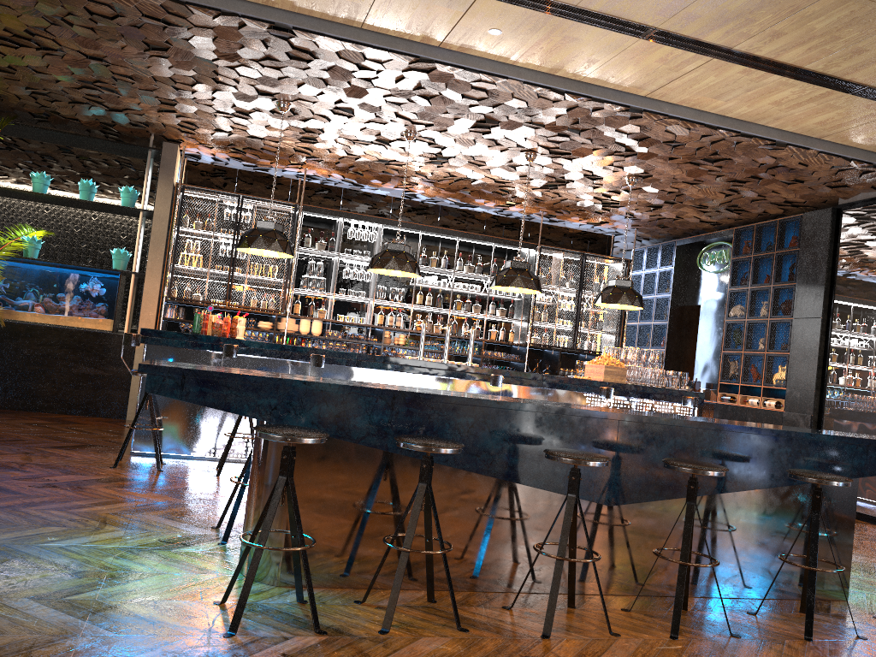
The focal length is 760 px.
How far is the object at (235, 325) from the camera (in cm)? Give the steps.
Opposite edges: (237, 311), (233, 338)
Physical size ≈ 26.6 cm
Size in the image = √((237 - 233)² + (338 - 311)²) = 27 px
Depth = focal length · physical size / size in the image = 760 · 26.6 / 27 = 748.7 cm
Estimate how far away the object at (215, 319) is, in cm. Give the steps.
Opposite edges: (213, 306), (211, 335)
Physical size ≈ 29.1 cm
Size in the image = √((213 - 211)² + (335 - 306)²) = 29 px
Depth = focal length · physical size / size in the image = 760 · 29.1 / 29 = 762.6 cm
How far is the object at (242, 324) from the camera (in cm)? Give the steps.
Opposite edges: (245, 313), (240, 339)
Physical size ≈ 25.4 cm
Size in the image = √((245 - 240)² + (339 - 313)²) = 26 px
Depth = focal length · physical size / size in the image = 760 · 25.4 / 26 = 742.5 cm
